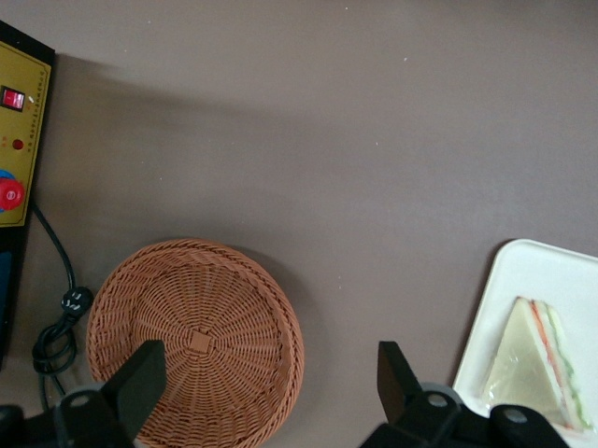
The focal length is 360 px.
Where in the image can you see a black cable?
[77,301]

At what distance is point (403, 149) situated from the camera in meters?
0.47

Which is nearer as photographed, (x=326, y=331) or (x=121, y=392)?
(x=121, y=392)

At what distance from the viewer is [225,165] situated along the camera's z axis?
0.50 m

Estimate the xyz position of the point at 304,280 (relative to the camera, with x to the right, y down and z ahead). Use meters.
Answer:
(0.004, 0.070, 0.494)

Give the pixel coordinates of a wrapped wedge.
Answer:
[543,363]

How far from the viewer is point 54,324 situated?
21.35 inches

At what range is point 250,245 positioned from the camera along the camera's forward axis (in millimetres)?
500

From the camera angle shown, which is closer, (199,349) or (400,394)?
(400,394)

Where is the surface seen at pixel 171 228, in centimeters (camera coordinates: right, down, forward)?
(-18.4, -0.1, 51.2)

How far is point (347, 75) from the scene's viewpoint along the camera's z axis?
47.1cm

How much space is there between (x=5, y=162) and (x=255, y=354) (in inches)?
16.19

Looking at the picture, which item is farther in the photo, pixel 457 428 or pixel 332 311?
pixel 332 311

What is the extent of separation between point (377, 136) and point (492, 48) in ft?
0.58

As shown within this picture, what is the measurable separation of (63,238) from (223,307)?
0.27 m

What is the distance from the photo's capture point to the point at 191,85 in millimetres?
496

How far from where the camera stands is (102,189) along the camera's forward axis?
0.52 metres

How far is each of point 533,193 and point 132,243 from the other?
544mm

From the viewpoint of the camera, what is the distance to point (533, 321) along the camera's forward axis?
0.44 meters
